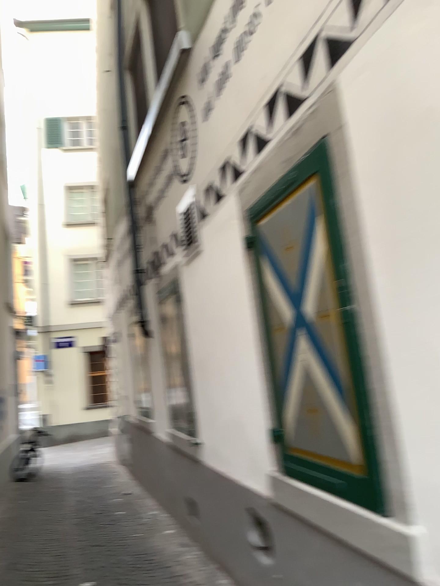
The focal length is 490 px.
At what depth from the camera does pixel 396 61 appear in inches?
62.6

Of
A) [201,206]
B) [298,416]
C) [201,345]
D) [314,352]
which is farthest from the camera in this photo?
[201,345]

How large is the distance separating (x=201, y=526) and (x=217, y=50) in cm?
391

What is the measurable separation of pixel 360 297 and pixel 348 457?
69cm

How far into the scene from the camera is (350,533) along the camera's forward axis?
2.05 meters

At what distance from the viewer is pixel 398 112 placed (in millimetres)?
1595

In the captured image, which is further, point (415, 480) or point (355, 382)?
point (355, 382)

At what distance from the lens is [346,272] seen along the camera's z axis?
6.53 ft

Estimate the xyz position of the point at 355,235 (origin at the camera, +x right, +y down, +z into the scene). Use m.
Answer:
(0.52, -0.22, 1.90)

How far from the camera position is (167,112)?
15.1 ft

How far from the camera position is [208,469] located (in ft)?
13.7

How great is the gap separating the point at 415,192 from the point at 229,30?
2042 millimetres

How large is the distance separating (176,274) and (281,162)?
2520 millimetres

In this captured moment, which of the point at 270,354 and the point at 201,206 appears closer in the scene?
the point at 270,354

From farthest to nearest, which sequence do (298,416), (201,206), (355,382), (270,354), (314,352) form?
(201,206), (270,354), (298,416), (314,352), (355,382)

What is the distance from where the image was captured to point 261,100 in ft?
8.63

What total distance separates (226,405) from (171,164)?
7.67 feet

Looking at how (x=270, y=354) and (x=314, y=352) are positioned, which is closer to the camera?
(x=314, y=352)

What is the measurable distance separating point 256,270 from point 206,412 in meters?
1.75

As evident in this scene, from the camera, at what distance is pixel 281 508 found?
2709 mm

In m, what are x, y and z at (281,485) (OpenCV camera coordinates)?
(0.33, 1.07, 2.68)

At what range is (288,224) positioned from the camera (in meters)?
2.44

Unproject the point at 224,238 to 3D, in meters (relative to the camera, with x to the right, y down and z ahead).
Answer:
(0.03, -0.36, 3.33)
